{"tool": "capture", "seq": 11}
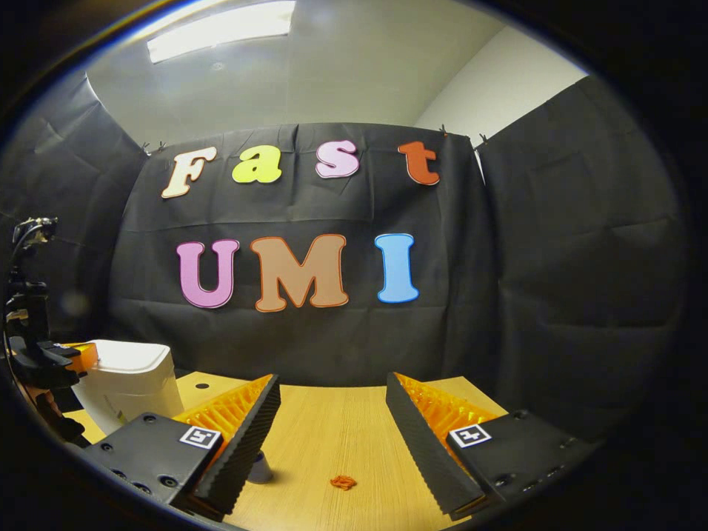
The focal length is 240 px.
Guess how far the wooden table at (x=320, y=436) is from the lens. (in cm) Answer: It's roughly 44cm from the lens.
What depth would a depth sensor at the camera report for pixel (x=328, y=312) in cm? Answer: About 89cm.
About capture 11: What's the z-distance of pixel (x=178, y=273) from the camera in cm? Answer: Approximately 84cm.
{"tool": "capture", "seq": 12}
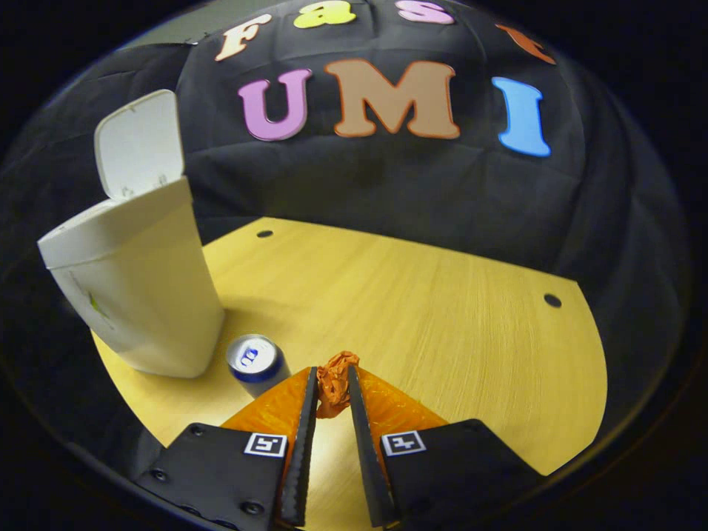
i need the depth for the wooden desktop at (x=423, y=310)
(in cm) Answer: Around 42cm.
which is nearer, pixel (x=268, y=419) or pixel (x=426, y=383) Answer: Closer: pixel (x=268, y=419)
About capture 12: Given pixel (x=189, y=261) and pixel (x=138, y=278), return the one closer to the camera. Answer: Pixel (x=138, y=278), it seems.
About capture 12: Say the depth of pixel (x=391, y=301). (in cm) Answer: Roughly 44cm from the viewpoint.
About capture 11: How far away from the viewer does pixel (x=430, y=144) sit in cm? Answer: It's roughly 111cm from the lens.
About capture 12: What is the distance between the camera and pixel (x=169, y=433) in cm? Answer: 16cm or so.
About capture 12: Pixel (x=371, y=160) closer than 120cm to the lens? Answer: Yes.
